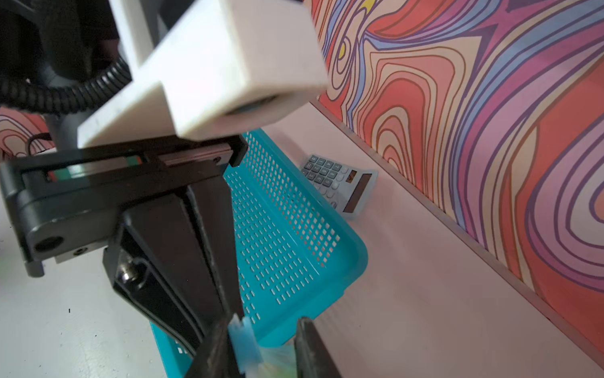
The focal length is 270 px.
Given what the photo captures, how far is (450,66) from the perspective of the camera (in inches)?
18.08

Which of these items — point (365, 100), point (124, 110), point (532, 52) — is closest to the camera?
point (124, 110)

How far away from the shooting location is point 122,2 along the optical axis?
5.9 centimetres

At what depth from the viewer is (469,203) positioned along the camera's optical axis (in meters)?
0.52

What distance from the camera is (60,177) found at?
0.08 meters

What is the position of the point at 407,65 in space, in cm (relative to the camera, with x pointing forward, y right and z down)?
(51.1, 18.4, -20.9)

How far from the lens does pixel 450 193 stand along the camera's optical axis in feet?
1.78

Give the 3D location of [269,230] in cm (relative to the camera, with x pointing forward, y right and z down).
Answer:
(46.5, -6.0, 6.7)

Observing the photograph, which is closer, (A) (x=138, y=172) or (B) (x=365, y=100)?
(A) (x=138, y=172)

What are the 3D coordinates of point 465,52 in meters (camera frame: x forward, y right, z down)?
(0.436, 0.237, -0.191)

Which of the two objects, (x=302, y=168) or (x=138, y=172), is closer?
(x=138, y=172)

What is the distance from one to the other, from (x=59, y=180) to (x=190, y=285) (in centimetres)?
5.6

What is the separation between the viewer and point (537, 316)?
456mm

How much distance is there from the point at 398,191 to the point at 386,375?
300 millimetres

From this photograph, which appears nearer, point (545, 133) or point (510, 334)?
point (545, 133)

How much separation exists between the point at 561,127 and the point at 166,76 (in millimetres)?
486

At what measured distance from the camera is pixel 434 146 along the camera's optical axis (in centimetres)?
53.1

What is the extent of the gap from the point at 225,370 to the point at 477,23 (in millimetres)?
499

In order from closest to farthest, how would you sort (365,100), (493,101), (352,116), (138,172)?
(138,172) → (493,101) → (365,100) → (352,116)

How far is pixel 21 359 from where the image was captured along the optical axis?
1.068 feet

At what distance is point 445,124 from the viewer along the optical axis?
50.1 cm

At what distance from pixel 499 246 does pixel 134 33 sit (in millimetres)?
593

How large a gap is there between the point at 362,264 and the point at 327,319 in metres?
0.11
